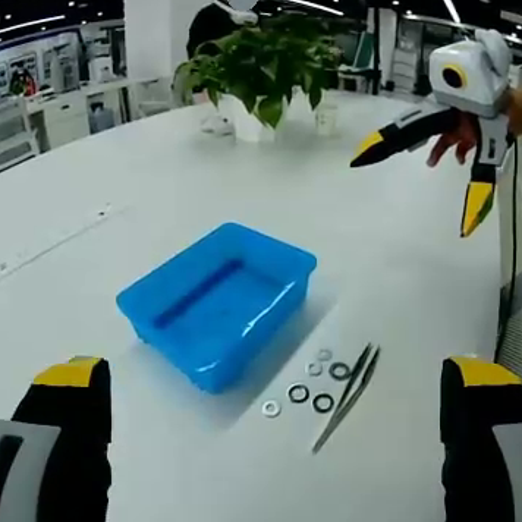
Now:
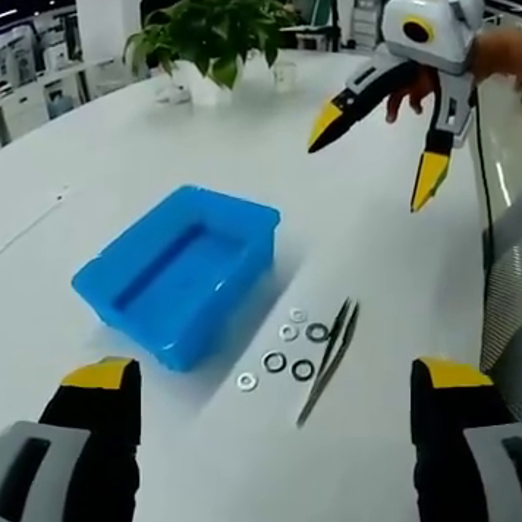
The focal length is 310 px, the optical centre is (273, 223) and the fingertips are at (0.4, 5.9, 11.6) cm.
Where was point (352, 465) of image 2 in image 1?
[361, 490]
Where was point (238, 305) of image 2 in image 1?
[269, 339]
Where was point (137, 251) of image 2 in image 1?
[180, 278]
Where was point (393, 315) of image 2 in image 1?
[412, 360]
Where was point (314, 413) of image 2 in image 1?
[330, 441]
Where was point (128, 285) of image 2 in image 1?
[168, 307]
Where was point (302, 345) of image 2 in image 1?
[325, 381]
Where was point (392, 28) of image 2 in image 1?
[435, 76]
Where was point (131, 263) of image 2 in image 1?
[173, 288]
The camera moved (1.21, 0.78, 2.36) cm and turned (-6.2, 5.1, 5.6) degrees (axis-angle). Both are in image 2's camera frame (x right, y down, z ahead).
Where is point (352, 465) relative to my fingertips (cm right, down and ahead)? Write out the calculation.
In image 1: (361, 490)
Lens distortion: too large to triangulate
Depth: about 15.3 cm
Right of the camera: about 5.2 cm
Down from the camera: about 16.0 cm
From the fingertips = (right, down, depth) - fingertips = (5.2, 16.0, 15.3) - (0.4, 5.9, 11.6) = (4.8, 10.1, 3.7) cm
Would closing now pinch that exact spot? no
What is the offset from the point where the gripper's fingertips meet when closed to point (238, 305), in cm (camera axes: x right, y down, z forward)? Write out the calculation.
In image 1: (269, 339)
Lens distortion: too large to triangulate
Depth: about 26.6 cm
Right of the camera: about -3.1 cm
Down from the camera: about 7.3 cm
From the fingertips = (right, down, depth) - fingertips = (-3.1, 7.3, 26.6) - (0.4, 5.9, 11.6) = (-3.5, 1.4, 15.0) cm
Would closing now pinch that exact spot? no
